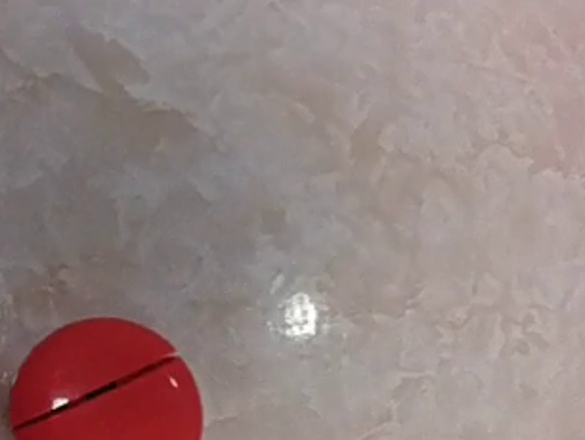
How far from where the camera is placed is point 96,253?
182mm

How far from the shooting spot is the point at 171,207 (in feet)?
0.649

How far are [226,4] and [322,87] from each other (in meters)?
0.045

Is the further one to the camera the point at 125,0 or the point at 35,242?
the point at 125,0

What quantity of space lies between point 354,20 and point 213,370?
14.6 cm

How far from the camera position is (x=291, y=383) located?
205 millimetres

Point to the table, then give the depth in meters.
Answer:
(442, 102), 0.272 meters

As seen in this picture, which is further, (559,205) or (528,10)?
(528,10)

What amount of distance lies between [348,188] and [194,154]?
58 mm

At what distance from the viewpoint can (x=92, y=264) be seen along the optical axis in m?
0.181

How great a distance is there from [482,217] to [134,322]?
15.7 centimetres

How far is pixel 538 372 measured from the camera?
0.266m

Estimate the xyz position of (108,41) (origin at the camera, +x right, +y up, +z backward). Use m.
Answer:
(-0.057, 0.055, -0.199)

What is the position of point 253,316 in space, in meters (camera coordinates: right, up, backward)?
(-0.012, -0.029, -0.203)

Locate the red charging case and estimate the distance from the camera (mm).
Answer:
[108, 414], 153 mm

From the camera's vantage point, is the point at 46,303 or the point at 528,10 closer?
the point at 46,303

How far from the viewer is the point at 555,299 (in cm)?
28.2

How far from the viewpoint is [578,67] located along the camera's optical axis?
341 millimetres

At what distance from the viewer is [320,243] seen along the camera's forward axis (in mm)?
223
